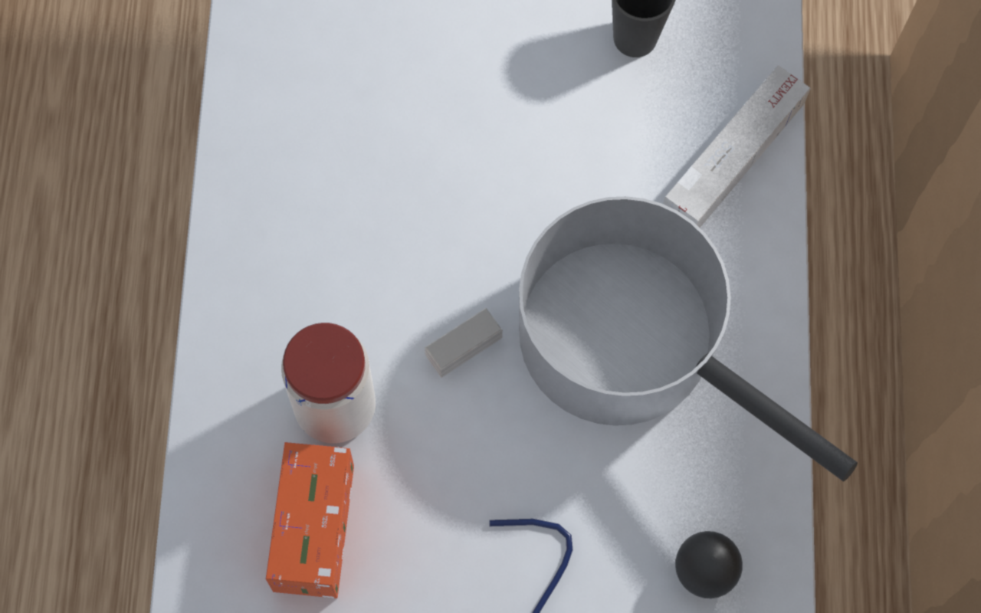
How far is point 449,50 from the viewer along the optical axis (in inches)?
74.86

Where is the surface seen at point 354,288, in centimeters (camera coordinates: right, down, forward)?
(-13.8, -1.8, 181.3)

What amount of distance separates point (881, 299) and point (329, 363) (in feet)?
4.001

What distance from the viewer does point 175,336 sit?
258.6 centimetres

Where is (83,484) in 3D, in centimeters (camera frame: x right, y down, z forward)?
(-57.0, 25.0, 251.2)

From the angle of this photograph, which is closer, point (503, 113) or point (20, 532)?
point (503, 113)

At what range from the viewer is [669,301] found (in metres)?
1.808

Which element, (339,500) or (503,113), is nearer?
(339,500)

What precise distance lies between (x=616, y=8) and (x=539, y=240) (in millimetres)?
271

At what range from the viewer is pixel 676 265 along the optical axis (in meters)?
1.818

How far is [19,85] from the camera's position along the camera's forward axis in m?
2.713

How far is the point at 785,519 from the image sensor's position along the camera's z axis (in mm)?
1740

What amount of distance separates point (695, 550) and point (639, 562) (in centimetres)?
7.5

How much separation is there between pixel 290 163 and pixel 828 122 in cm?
112.2

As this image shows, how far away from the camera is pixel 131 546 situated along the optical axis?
2484mm

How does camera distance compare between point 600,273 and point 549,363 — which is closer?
point 549,363

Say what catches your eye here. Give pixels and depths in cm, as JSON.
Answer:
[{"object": "jar", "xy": [329, 382], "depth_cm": 162.7}, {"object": "ball", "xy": [709, 565], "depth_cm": 166.1}]

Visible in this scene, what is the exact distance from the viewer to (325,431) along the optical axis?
5.621ft
